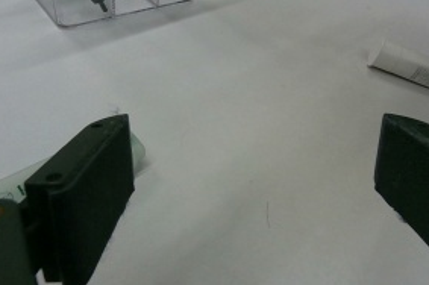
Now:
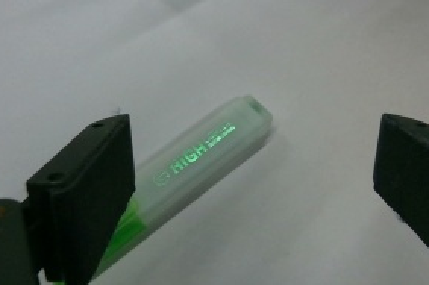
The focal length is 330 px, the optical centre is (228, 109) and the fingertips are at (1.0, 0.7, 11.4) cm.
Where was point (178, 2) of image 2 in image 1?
[86, 40]
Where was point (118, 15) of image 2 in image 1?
[20, 46]
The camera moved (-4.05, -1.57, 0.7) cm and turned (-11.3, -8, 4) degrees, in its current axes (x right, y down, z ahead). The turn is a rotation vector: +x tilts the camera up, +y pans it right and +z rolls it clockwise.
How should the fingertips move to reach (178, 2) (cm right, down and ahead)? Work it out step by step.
In image 1: (86, 40)
Lens distortion: small
Corrected for the turn = (86, 40) rotated by (11.3, 8, -4) degrees = (125, -17)
Shift in x = 125 - 178 = -53 px
Pixels from centre = 125 - 228 = -103 px
Depth = (focal length * move right - pixels from centre * move ahead) / shift = (330 * (-4.05) - (-103) * 0.7) / (-53) = (-1336.5 - (-72.1)) / (-53) = -1264.4 / (-53) = 23.9 cm
Right of the camera = (x - centre x) * depth / focal length = (178 - 228) * 23.9 / 330 = -3.6 cm
Down from the camera = (y - centre y) * depth / focal length = (2 - 109) * 23.9 / 330 = -7.7 cm
Offset = (right, down, depth) - fingertips = (-3.6, -7.7, 23.9) - (1.0, 0.7, 11.4) = (-4.6, -8.4, 12.5) cm
Would the fingertips close on that exact spot? no
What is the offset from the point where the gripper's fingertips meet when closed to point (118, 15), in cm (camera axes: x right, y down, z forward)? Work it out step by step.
In image 1: (20, 46)
Lens distortion: small
Corrected for the turn = (20, 46) rotated by (11.3, 8, -4) degrees = (65, -4)
Shift in x = 65 - 118 = -53 px
Pixels from centre = 65 - 228 = -163 px
Depth = (focal length * move right - pixels from centre * move ahead) / shift = (330 * (-4.05) - (-163) * 0.7) / (-53) = (-1336.5 - (-114.1)) / (-53) = -1222.4 / (-53) = 23.1 cm
Right of the camera = (x - centre x) * depth / focal length = (118 - 228) * 23.1 / 330 = -7.7 cm
Down from the camera = (y - centre y) * depth / focal length = (15 - 109) * 23.1 / 330 = -6.6 cm
Offset = (right, down, depth) - fingertips = (-7.7, -6.6, 23.1) - (1.0, 0.7, 11.4) = (-8.7, -7.3, 11.7) cm
Would the fingertips close on that exact spot? no
